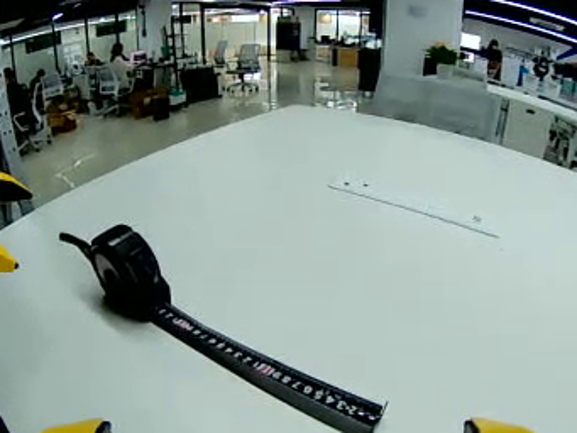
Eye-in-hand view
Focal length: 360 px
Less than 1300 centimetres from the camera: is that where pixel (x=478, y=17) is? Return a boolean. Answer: True
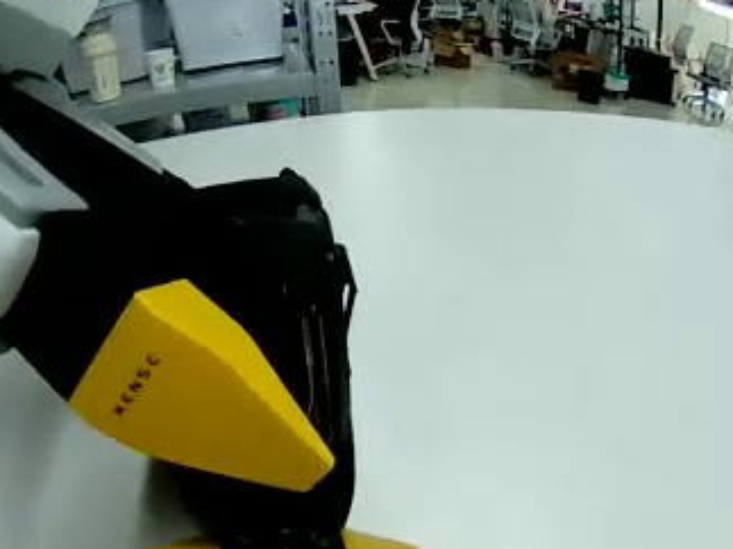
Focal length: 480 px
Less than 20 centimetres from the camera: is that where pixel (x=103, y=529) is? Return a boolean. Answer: True
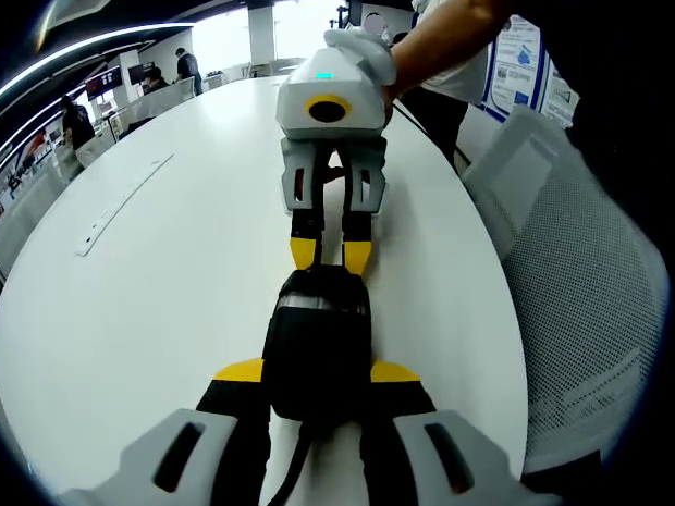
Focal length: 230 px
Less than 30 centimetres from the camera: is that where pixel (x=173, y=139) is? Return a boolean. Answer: False
